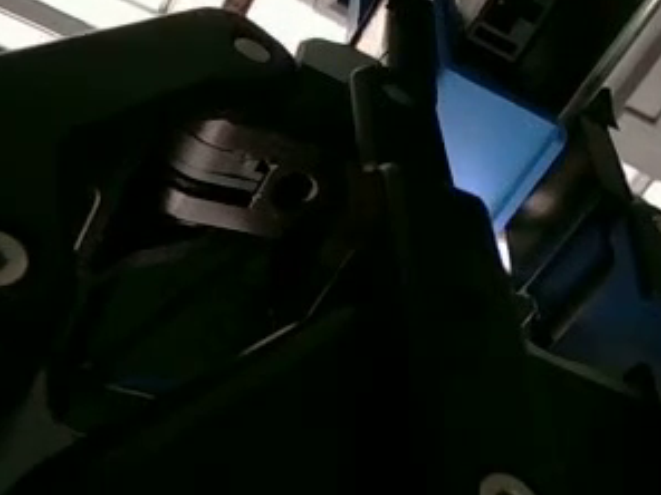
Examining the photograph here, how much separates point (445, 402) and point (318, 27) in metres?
0.232

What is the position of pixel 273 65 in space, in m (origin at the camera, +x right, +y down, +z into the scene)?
(-0.007, -0.023, 0.110)

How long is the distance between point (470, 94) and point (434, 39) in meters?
0.013

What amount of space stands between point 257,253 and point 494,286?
0.034 m

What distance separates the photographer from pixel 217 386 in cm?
7.5

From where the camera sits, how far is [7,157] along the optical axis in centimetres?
7.9

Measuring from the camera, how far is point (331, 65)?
0.119 metres

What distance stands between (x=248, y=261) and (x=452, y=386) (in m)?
0.041

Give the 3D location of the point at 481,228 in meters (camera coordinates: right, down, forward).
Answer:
(0.016, -0.002, 0.094)

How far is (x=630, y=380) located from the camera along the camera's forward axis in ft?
0.330

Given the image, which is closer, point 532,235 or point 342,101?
point 342,101

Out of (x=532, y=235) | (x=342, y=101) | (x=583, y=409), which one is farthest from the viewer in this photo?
(x=532, y=235)

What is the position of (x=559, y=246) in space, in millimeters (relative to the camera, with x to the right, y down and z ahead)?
(34, 0, 128)

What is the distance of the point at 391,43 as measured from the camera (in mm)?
128

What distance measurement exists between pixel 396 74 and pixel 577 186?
0.033 m

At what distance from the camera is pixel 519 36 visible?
12.5cm

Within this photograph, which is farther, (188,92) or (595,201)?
(595,201)

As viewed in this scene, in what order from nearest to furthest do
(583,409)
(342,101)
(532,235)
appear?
(583,409)
(342,101)
(532,235)

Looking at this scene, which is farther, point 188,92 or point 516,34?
point 516,34

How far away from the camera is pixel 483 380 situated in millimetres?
75

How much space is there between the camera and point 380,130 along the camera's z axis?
4.06 inches

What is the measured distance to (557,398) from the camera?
8.6 cm
